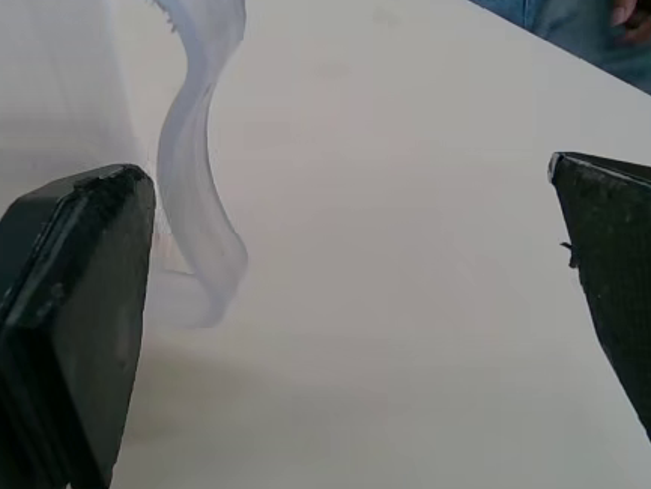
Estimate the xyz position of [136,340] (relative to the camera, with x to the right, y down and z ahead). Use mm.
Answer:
(-27, 14, 84)

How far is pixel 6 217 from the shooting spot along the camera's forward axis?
0.219 ft

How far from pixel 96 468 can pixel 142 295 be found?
0.095 ft

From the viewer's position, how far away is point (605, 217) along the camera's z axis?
0.282 ft

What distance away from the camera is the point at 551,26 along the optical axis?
59.6cm

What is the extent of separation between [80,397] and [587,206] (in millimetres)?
75

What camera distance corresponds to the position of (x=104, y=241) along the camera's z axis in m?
0.07

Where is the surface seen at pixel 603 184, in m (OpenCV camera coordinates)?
(0.040, -0.009, 0.086)

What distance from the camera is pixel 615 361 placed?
85 mm

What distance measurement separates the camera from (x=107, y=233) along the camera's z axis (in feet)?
0.23

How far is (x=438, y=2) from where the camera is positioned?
0.860 ft

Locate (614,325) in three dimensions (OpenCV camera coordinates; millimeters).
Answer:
(40, 11, 84)

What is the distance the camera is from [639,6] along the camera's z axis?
56.0 cm

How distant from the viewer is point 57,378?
5.9 centimetres

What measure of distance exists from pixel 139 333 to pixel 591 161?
7.3 centimetres
